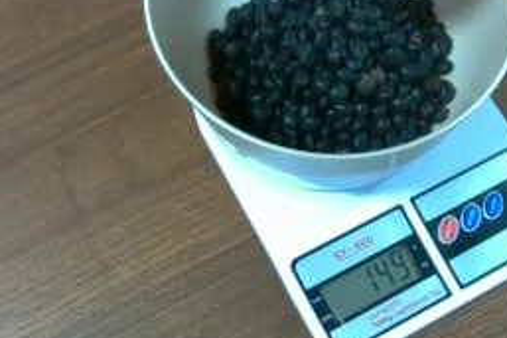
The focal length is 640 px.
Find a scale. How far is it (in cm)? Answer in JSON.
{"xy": [391, 252], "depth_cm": 33.5}
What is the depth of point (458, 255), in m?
0.339
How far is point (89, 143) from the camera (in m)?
0.365
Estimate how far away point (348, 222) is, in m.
0.335
